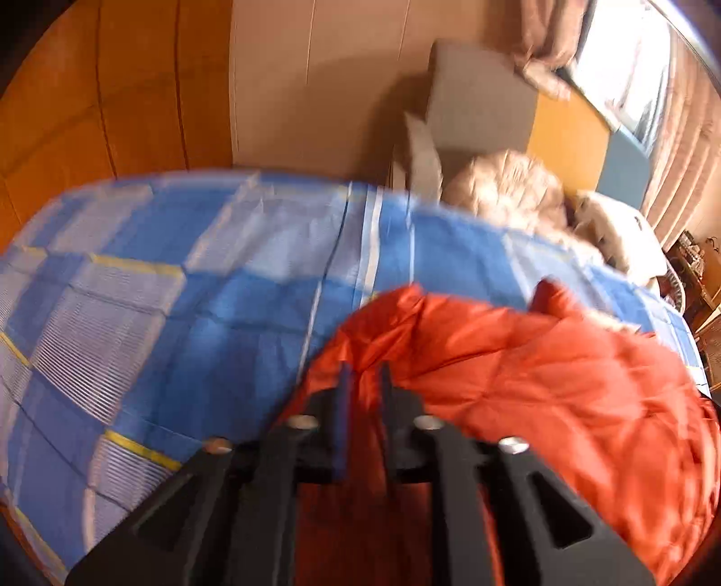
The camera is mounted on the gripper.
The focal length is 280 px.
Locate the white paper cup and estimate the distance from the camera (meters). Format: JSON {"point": null, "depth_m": null}
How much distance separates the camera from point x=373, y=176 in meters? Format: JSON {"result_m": 1.257}
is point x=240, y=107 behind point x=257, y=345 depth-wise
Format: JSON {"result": true}
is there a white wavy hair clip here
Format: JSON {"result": false}
